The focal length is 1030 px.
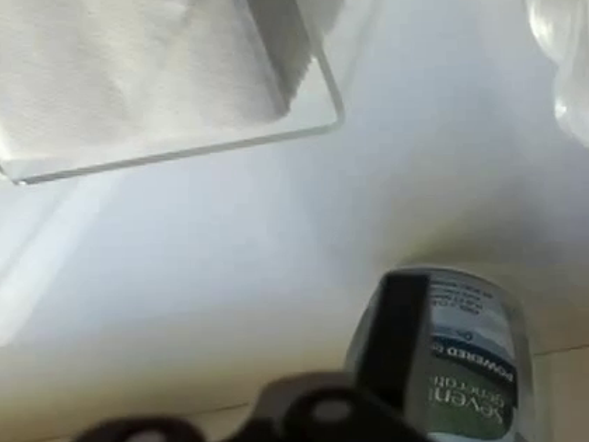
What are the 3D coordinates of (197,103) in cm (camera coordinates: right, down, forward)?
(-2.3, -2.9, 26.7)

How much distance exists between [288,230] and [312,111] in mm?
247

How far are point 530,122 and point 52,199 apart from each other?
237 millimetres

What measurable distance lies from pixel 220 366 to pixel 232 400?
24 mm

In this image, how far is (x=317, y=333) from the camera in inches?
21.52

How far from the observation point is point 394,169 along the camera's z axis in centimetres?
48.2

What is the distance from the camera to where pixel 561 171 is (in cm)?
46.2

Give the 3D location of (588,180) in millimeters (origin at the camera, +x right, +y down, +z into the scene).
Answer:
(135, -19, 460)

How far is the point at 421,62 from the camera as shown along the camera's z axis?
17.61 inches

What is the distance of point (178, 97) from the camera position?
26.7cm

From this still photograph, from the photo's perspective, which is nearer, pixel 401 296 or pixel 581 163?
pixel 401 296

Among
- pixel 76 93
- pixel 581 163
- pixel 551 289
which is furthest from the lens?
pixel 551 289

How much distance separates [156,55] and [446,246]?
0.265 meters

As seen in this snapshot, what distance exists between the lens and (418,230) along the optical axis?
0.498 m

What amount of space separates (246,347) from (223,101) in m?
0.312

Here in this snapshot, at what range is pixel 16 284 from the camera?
1.872 feet

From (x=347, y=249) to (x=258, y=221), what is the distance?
0.045 m

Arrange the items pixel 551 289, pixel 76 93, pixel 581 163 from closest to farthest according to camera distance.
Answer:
pixel 76 93 < pixel 581 163 < pixel 551 289

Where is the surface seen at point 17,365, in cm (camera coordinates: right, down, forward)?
(-14.5, 7.8, 60.3)

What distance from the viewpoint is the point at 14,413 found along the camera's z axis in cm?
62.2

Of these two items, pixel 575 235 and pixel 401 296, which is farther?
pixel 575 235

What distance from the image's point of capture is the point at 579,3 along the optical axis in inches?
10.50
